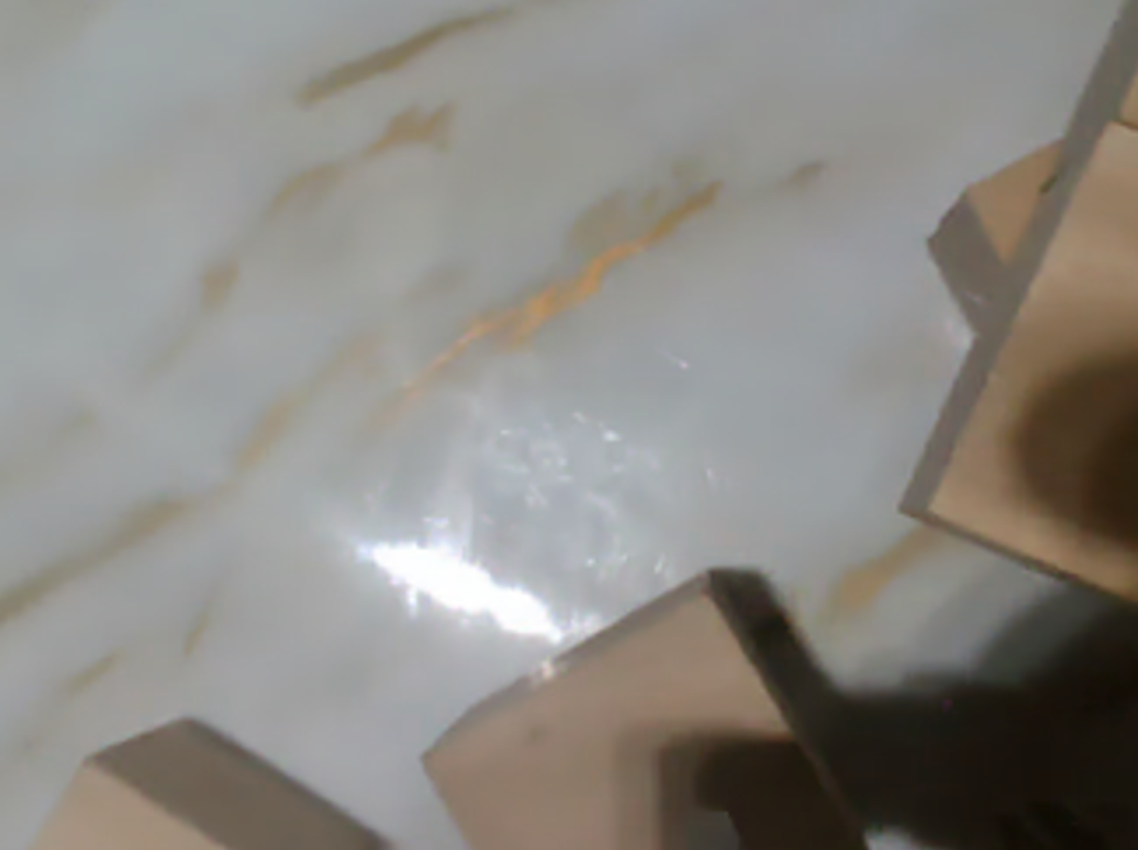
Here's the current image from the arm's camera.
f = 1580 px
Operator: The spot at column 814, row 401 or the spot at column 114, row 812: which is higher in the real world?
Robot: the spot at column 114, row 812
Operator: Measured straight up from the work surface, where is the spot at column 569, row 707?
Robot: about 6.0 cm
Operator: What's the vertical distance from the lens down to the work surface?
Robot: about 33.5 cm
